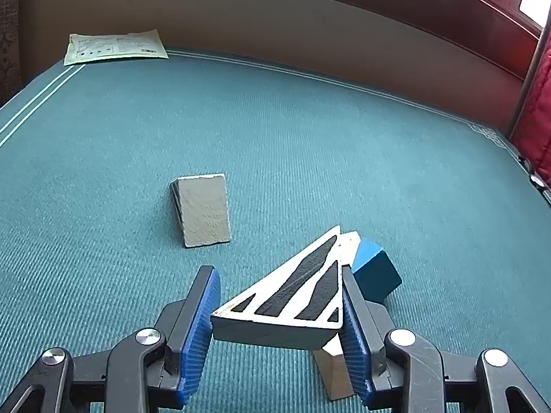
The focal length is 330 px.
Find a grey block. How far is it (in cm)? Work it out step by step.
Pixel: (200, 197)
Opposite edges: (197, 176), (205, 245)
Size in the image = √((205 − 197)² + (245 − 176)²) = 69 px
Actual size ≈ 4.4 cm
Distance = focal length × actual size / size in the image = 330 × 4.4 / 69 = 21.0 cm
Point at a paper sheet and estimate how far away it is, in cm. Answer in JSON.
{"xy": [85, 49], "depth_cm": 38.6}
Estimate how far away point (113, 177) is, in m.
0.222
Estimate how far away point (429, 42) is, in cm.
52.4
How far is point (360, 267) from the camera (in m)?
0.183
